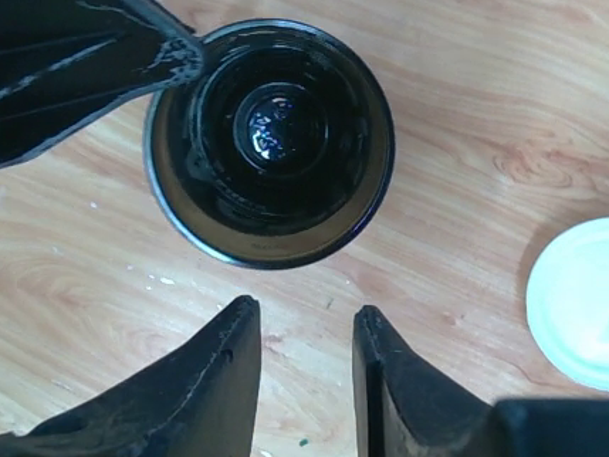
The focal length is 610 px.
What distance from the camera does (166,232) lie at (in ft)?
1.291

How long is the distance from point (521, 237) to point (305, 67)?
0.187 m

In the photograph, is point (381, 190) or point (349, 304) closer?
point (381, 190)

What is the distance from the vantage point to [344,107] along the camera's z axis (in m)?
0.238

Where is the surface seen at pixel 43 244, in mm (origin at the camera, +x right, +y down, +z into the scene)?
(-173, 11, 410)

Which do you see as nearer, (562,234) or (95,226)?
(562,234)

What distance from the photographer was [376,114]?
216mm

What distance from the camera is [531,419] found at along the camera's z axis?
1.31 inches

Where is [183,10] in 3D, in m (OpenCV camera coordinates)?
(-0.076, -0.138, 0.392)

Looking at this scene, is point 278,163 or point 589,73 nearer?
point 278,163

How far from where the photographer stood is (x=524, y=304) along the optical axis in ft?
1.150

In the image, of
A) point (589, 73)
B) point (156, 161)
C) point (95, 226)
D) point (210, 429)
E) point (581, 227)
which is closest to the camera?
point (210, 429)

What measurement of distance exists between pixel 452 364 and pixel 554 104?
0.536ft

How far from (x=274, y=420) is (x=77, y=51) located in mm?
274

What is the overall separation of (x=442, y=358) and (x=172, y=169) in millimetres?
215

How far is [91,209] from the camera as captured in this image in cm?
40.4

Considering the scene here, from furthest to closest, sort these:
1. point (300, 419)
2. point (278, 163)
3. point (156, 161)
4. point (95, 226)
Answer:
1. point (95, 226)
2. point (300, 419)
3. point (278, 163)
4. point (156, 161)

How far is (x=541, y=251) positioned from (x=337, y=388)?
14.7 cm

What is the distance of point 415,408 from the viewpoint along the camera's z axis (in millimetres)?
80

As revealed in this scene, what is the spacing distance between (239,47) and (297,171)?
0.203 feet

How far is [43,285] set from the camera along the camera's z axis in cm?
41.0

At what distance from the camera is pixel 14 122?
0.554ft

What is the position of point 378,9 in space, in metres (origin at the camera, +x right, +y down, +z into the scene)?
(0.045, -0.132, 0.368)
